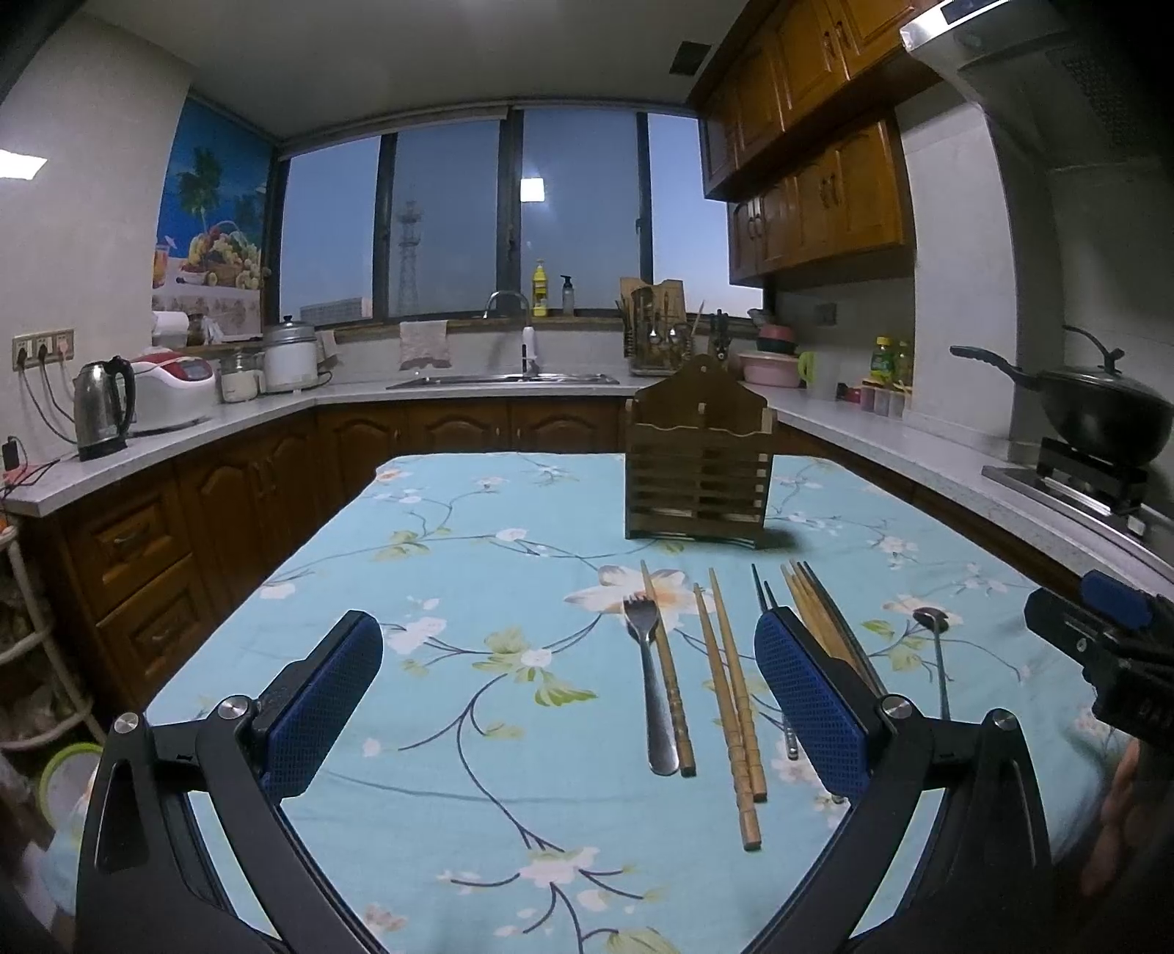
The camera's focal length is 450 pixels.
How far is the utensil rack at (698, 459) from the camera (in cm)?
43.8
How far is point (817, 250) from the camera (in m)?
1.145
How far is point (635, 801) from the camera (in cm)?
16.8
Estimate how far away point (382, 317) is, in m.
2.021
